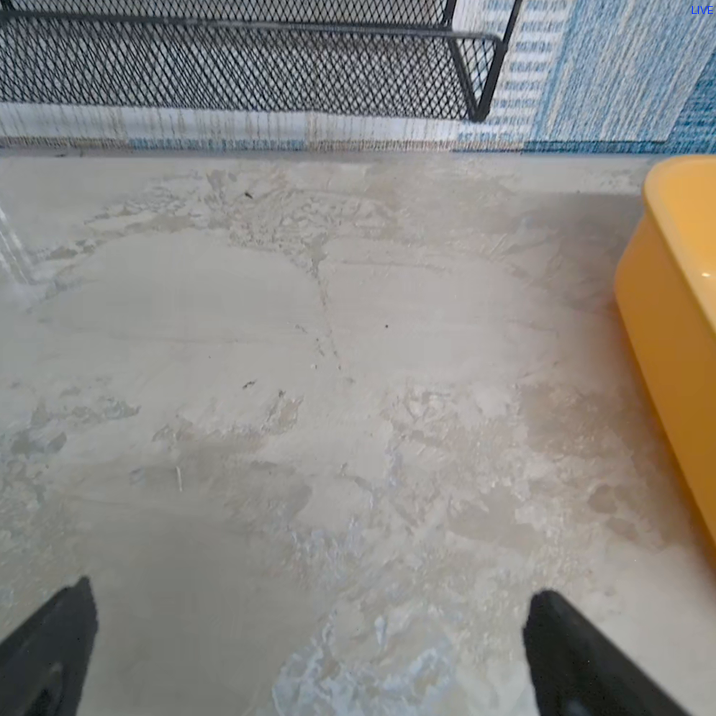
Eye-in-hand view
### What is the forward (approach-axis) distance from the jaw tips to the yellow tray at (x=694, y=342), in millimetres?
123

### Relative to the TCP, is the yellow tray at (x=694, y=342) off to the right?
Yes

